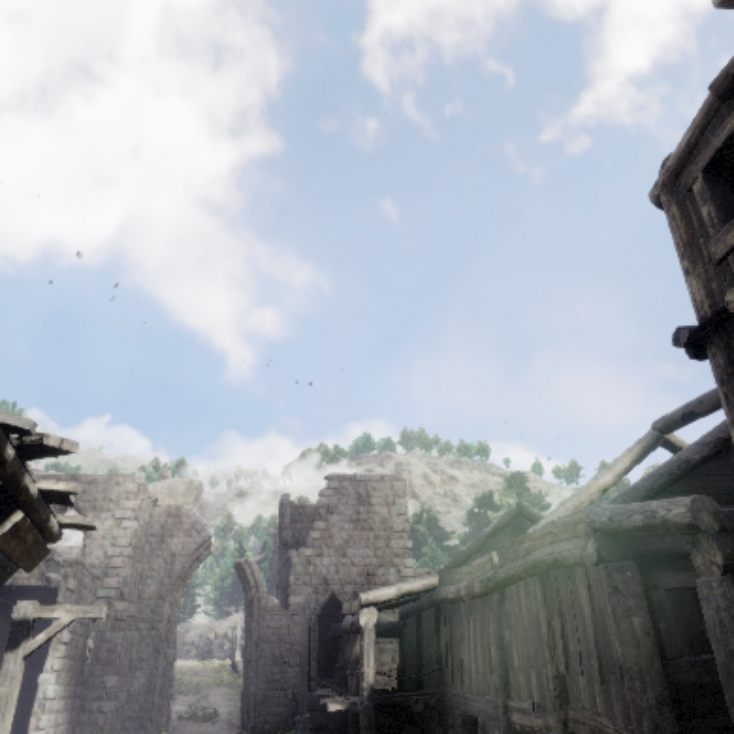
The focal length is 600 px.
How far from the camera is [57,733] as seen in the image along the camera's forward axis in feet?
69.7

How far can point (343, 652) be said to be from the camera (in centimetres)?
2104

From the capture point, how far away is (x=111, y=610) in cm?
2579

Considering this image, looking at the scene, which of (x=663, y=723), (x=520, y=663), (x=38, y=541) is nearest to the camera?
(x=663, y=723)

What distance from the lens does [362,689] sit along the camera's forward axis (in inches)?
656

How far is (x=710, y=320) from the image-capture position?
7.95 metres

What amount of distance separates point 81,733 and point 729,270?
27156mm

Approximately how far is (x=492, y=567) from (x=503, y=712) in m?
2.83

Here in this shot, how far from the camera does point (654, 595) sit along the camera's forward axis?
9246mm

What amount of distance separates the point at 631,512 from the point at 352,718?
13370 millimetres

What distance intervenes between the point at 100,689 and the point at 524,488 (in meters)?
49.6

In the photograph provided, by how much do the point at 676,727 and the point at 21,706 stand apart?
2486 cm

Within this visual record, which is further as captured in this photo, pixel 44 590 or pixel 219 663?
pixel 219 663

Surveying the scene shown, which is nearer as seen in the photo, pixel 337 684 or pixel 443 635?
pixel 443 635

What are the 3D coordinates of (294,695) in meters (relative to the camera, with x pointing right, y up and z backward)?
(-3.17, -13.97, -26.33)

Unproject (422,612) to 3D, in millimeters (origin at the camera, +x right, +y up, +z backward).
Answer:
(1702, -7727, -19553)

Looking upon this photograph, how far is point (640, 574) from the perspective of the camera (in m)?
9.34

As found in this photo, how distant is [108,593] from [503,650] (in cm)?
1951

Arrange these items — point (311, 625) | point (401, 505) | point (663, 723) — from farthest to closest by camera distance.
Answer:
point (401, 505) > point (311, 625) > point (663, 723)

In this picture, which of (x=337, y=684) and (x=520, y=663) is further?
(x=337, y=684)

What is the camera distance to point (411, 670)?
20.5 metres

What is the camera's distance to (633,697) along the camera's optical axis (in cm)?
845

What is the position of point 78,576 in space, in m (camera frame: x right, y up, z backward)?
(-10.94, -7.86, -22.65)
